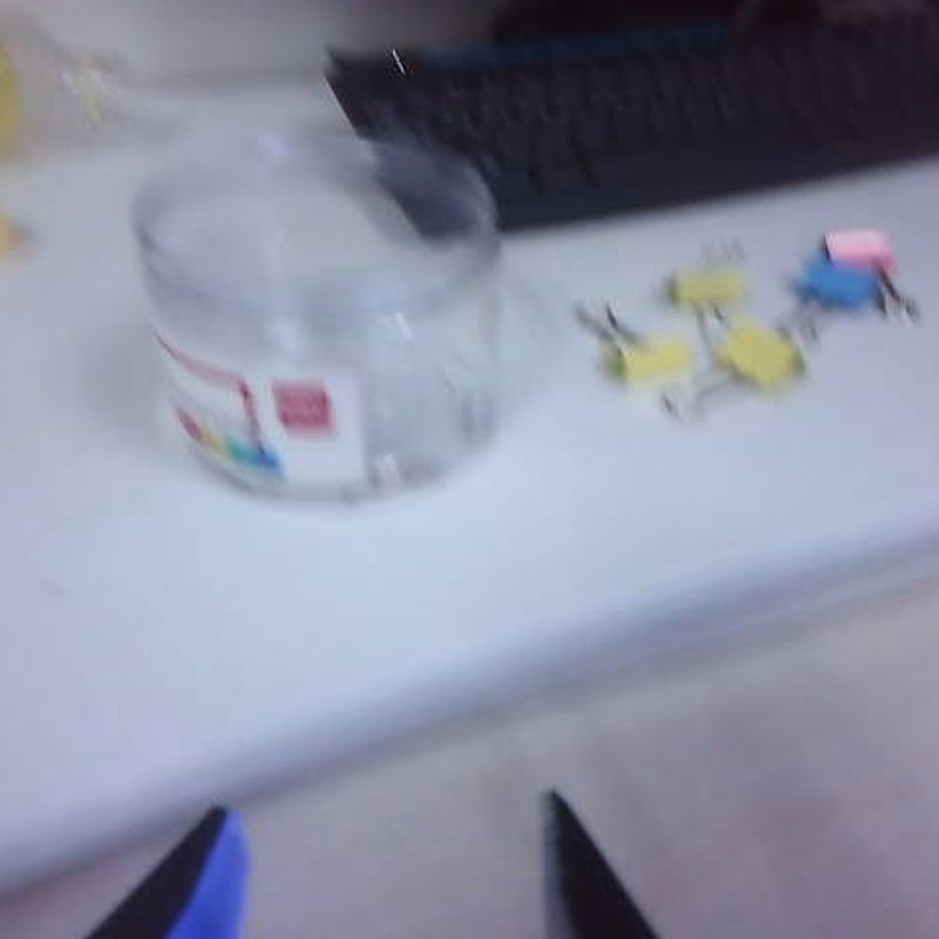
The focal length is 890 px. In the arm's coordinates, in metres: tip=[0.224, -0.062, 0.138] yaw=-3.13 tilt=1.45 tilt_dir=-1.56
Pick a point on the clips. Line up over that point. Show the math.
Clips: pixel (756, 355)
Going straight down, the gripper lands: below the image
Error right in the image ≈ 0.100 m
Error up in the image ≈ 0.211 m
Image right, in the arm's axes = (cos(yaw), sin(yaw)) = (cos(-3.13), sin(-3.13)) = (-1.000, -0.012)
Image up, in the arm's axes = (-sin(yaw), cos(yaw)) = (0.012, -1.000)
Move = error right × image right + error up × image up = 0.100 × (-1.000, -0.012) + 0.211 × (0.012, -1.000) = (-0.097, -0.212) m
Target = tip + move = (0.224, -0.062) + (-0.097, -0.212) = (0.127, -0.274) m
Distance to move = √((-0.097)² + (-0.212)²) = 0.233 m
Lined up before moving (within 0.02 m)? 0.233 ≥ 0.02, so no
